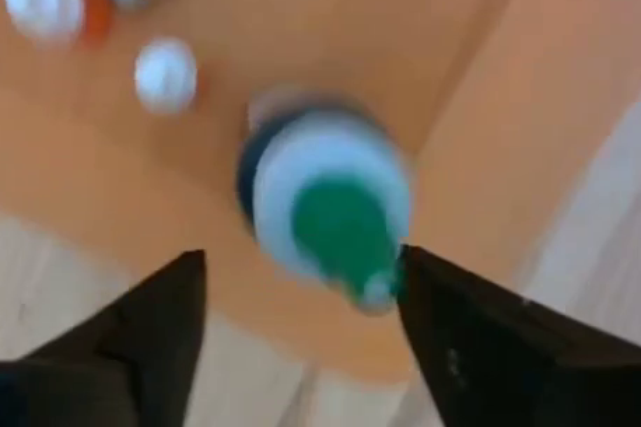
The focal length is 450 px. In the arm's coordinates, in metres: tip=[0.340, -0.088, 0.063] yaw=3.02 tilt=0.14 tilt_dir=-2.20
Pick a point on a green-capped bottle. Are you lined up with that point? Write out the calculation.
Green-capped bottle: at (325, 192)
Going straight down, the gripper lands at: (270, 187)
Offset right in the picture ≈ 0.000 m
Offset up in the picture ≈ 0.024 m
Picture right, in the arm's axes = (cos(yaw), sin(yaw)) = (cos(3.02), sin(3.02)) = (-0.993, 0.121)
Picture up, in the arm's axes = (-sin(yaw), cos(yaw)) = (-0.121, -0.993)
Move = offset right × picture right + offset up × picture up = 0.000 × (-0.993, 0.121) + 0.024 × (-0.121, -0.993) = (-0.003, -0.024) m
Goal = tip + move = (0.340, -0.088) + (-0.003, -0.024) = (0.337, -0.112) m
Length of the move = √((-0.003)² + (-0.024)²) = 0.024 m
Lined up (within 0.02 m)? 0.024 ≥ 0.02, so no
